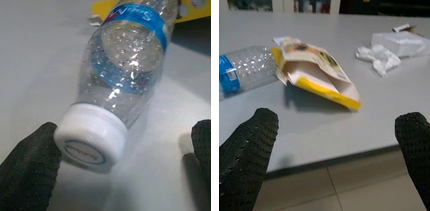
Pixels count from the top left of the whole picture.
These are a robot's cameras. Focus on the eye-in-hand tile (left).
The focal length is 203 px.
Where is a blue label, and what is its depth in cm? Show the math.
Location: (136, 18)
Opposite edges: (112, 10), (166, 33)
Apparent span = sqrt((166 - 112)^2 + (33 - 10)^2) = 59 px
Actual span ≈ 3.5 cm
Distance = focal length * actual span / apparent span = 203 * 3.5 / 59 = 12.0 cm
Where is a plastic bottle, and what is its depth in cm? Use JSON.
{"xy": [124, 72], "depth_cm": 9.7}
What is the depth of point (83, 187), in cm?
9.8
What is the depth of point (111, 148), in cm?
7.7
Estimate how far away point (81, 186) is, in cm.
9.8
